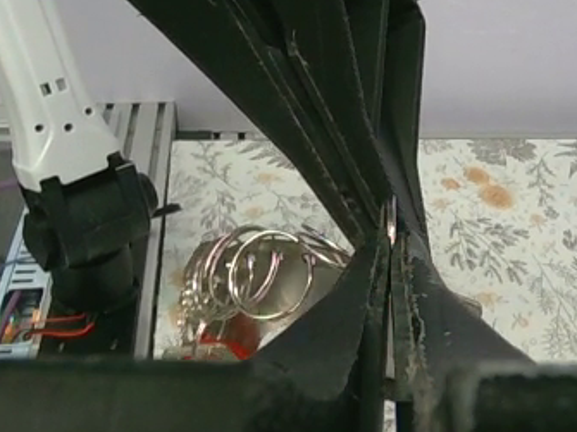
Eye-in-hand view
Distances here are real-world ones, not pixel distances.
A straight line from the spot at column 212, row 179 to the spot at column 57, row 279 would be 217 mm long.
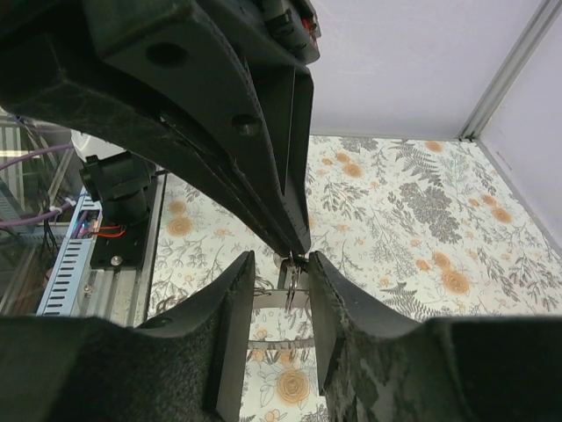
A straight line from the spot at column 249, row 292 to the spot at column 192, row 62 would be 82 mm long.
